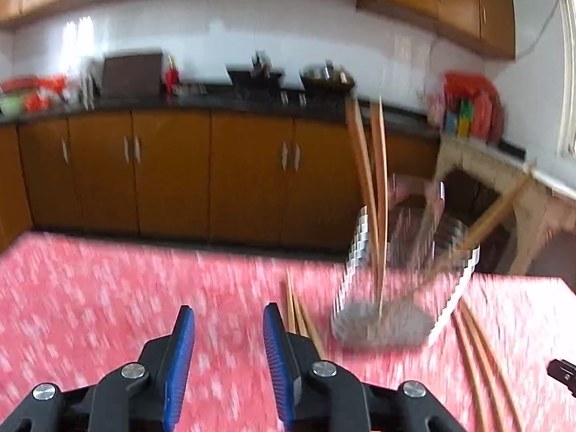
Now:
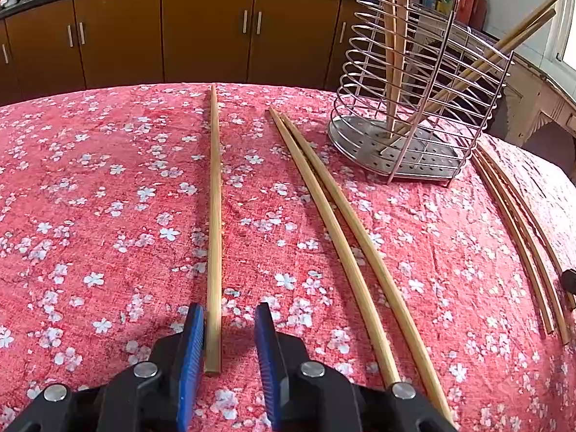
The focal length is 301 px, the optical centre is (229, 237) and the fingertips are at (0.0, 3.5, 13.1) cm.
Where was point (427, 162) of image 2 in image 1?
[405, 333]
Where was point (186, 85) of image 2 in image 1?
[231, 263]
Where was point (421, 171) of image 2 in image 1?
[396, 342]
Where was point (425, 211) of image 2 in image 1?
[392, 376]
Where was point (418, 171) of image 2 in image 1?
[395, 342]
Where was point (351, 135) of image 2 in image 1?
[346, 321]
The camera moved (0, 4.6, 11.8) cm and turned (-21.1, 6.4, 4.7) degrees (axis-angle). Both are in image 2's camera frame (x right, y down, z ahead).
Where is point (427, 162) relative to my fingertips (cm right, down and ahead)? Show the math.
Match in image 1: (405, 333)
Lens distortion: noticeable, but triangulation still works here
Without the rotation = (405, 333) rotated by (21.1, -6.4, -4.7) degrees = (359, 205)
Disparity in x = 359 - 427 = -68 px
Pixels from centre = 359 - 229 = 130 px
Depth = (focal length * move right - pixels from centre * move ahead) / disparity = (301 * 0 - 130 * 11.8) / (-68) = (0 - 1534) / (-68) = -1534 / (-68) = 22.6 cm
Right of the camera: about 18.2 cm
Down from the camera: about -6.9 cm
From the fingertips = (right, down, depth) - fingertips = (18.2, -6.9, 22.6) - (0.0, 3.5, 13.1) = (18.2, -10.4, 9.5) cm
Would the fingertips close on that exact spot? no
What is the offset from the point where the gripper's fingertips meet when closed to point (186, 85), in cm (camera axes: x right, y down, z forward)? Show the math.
Match in image 1: (231, 263)
Lens distortion: too large to triangulate
Depth by eye: about 28.8 cm
Right of the camera: about -4.6 cm
Down from the camera: about -16.1 cm
From the fingertips = (right, down, depth) - fingertips = (-4.6, -16.1, 28.8) - (0.0, 3.5, 13.1) = (-4.6, -19.6, 15.7) cm
Would the fingertips close on that exact spot? no
